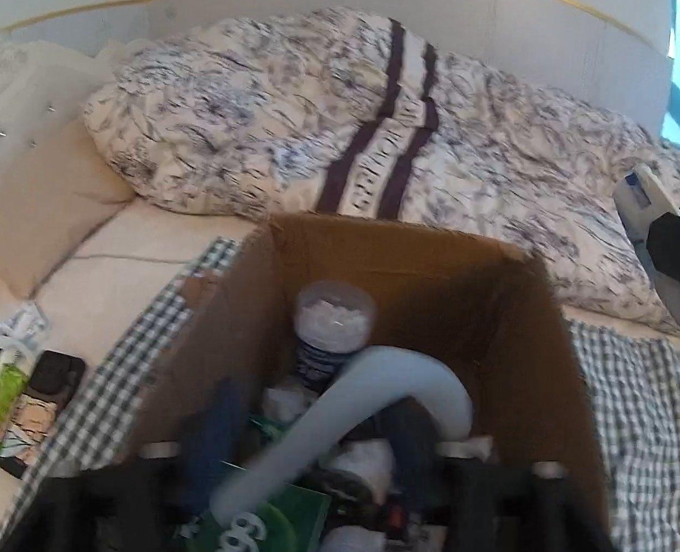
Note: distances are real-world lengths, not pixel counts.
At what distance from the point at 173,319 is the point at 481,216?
0.42 meters

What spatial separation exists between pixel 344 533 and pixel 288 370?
16.0 cm

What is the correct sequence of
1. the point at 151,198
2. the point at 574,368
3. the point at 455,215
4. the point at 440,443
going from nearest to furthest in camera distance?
the point at 440,443 → the point at 574,368 → the point at 455,215 → the point at 151,198

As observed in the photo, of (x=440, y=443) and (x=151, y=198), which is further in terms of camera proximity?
(x=151, y=198)

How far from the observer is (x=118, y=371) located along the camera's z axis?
292 mm

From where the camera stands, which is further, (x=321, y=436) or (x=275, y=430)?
(x=275, y=430)

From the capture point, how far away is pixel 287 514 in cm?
15.0

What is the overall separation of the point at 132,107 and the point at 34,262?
1.114 ft

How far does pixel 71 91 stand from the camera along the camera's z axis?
698mm

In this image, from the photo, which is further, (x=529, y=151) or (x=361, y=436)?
(x=529, y=151)

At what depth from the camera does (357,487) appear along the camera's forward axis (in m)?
0.20

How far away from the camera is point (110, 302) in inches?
14.79

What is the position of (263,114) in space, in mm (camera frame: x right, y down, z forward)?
(-141, -316, 590)

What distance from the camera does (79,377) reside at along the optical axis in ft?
0.91

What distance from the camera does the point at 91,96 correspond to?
525 mm

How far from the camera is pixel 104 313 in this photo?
35.9 cm

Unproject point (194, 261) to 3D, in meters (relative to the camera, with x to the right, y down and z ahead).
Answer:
(-0.203, -0.022, 0.442)

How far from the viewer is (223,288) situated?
20.0 cm

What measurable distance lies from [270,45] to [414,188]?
1.503 feet

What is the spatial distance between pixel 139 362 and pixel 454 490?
0.34 meters

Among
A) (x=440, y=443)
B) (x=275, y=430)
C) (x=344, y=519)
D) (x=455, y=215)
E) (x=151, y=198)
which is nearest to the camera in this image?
(x=440, y=443)

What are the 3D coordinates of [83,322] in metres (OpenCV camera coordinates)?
(-0.331, 0.056, 0.345)

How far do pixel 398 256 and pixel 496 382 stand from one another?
143 millimetres
